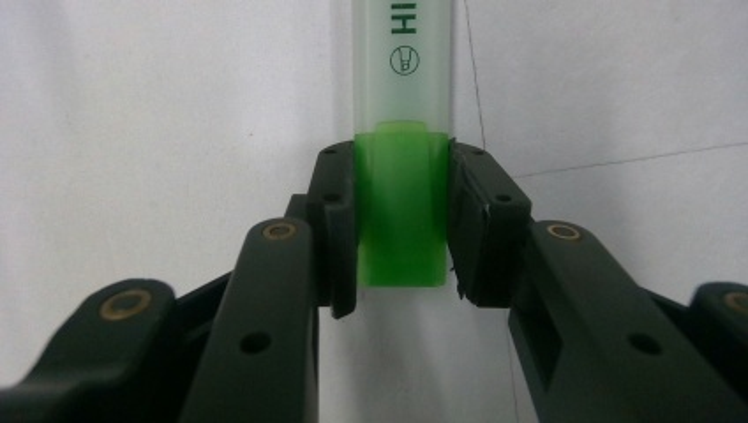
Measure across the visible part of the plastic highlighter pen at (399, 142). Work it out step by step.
Actual size ≈ 2.2 cm
Opposite edges: (355, 142), (447, 142)
Size in pixels = 447 − 355 = 92 px
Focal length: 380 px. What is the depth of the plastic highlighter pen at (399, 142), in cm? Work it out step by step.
Depth = focal length × actual size / size in pixels = 380 × 2.2 / 92 = 9.1 cm
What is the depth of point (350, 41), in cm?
10.5
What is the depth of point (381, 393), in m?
0.11
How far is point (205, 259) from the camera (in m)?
0.11
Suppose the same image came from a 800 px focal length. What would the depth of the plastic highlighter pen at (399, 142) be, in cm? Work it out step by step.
Depth = focal length × actual size / size in pixels = 800 × 2.2 / 92 = 19.1 cm
